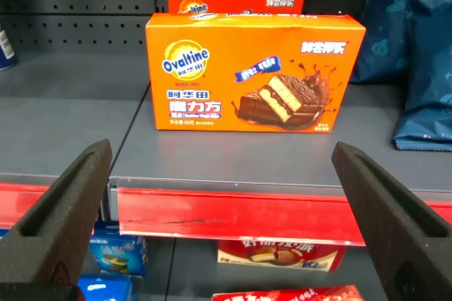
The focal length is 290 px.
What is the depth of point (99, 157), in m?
0.110
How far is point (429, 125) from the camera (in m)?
0.271
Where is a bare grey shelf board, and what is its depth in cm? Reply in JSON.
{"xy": [201, 278], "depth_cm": 62.6}
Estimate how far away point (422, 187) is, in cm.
23.7
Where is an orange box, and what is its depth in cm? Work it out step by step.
Pixel: (251, 71)
Opposite edges: (150, 70), (350, 74)
Size in the image = sqrt((350 - 150)**2 + (74 - 70)**2) = 200 px
Actual size ~ 18.2 cm
Distance = focal length * actual size / size in the image = 290 * 18.2 / 200 = 26.4 cm
